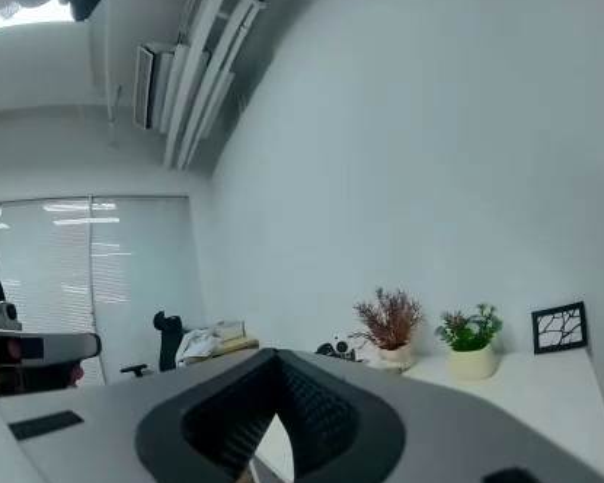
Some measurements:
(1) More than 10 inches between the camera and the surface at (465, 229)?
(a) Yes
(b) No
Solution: (a)
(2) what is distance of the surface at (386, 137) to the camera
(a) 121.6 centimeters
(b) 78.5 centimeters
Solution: (b)
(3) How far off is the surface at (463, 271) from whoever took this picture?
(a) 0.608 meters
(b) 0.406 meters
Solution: (a)
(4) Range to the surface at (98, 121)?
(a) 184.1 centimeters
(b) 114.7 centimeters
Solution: (a)
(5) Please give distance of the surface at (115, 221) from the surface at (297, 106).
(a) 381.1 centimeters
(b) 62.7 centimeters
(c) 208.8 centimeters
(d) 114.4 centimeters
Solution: (c)
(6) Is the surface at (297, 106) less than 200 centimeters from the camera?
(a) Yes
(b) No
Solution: (a)
